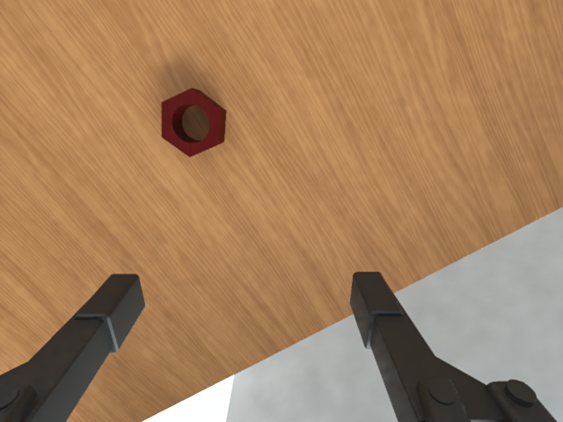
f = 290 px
1. Where along the depth axis is point (455, 70), counting from the camera? Round it.
roughly 20 centimeters
2. What is the distance between the camera and point (131, 268)? Round it.
roughly 25 centimeters
3. What depth would a depth sensor at the camera report for point (558, 188)? Round it.
roughly 23 centimeters
4. How far back from the lens is the nut @ (176, 127)? Round it.
roughly 20 centimeters
5. How far is point (63, 182) from me, looking through this camera? Round it.
roughly 23 centimeters
6. Where along the depth axis is point (142, 216), counting from the camera? Round it.
roughly 24 centimeters
